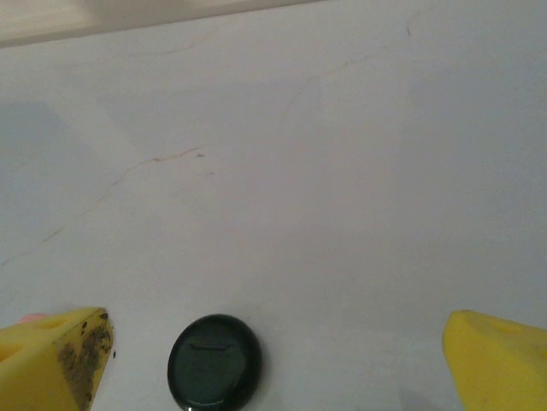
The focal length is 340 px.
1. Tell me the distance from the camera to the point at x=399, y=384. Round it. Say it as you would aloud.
Sixteen centimetres.
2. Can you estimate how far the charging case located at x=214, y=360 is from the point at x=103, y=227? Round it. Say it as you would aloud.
Fifteen centimetres.
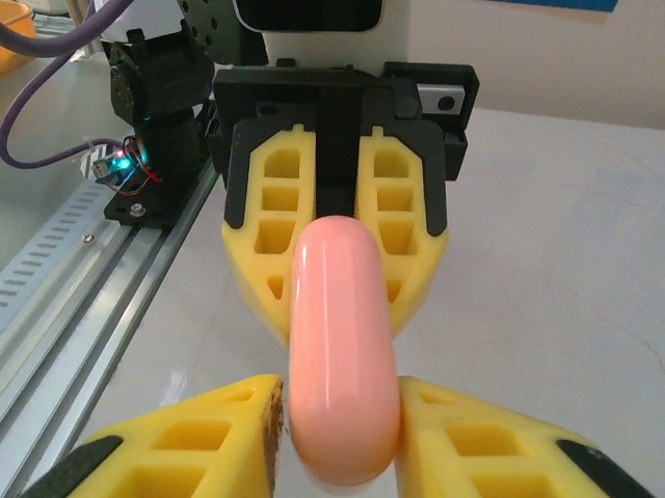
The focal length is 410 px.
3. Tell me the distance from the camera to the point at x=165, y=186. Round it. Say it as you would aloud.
Forty-two centimetres.
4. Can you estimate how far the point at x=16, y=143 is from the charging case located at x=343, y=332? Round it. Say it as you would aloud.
Fifty-six centimetres.
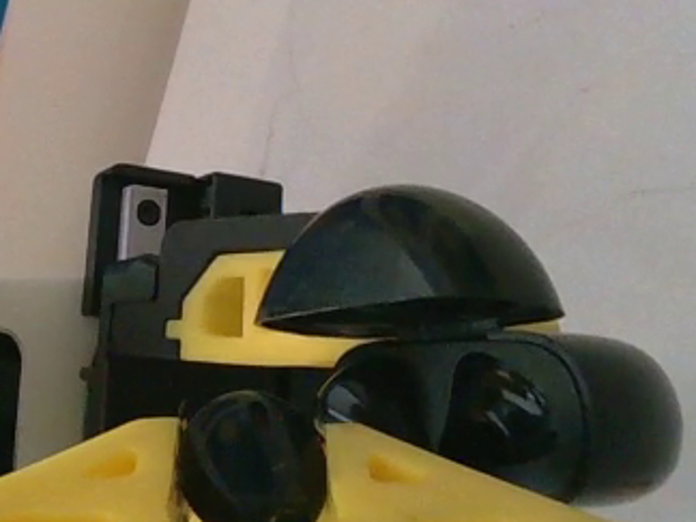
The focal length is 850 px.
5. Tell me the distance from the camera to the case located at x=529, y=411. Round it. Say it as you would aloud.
Ten centimetres.
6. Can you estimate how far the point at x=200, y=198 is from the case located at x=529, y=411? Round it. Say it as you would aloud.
Eleven centimetres.
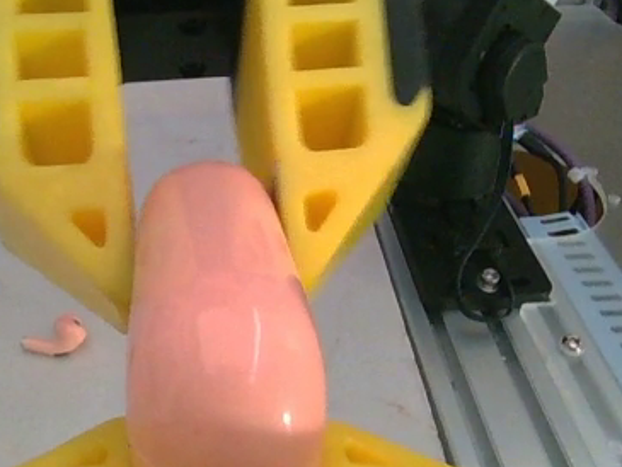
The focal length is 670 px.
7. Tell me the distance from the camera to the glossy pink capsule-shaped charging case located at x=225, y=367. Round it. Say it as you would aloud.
Six centimetres.
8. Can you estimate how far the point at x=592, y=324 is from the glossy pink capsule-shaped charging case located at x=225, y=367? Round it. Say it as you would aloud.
Thirty-four centimetres.
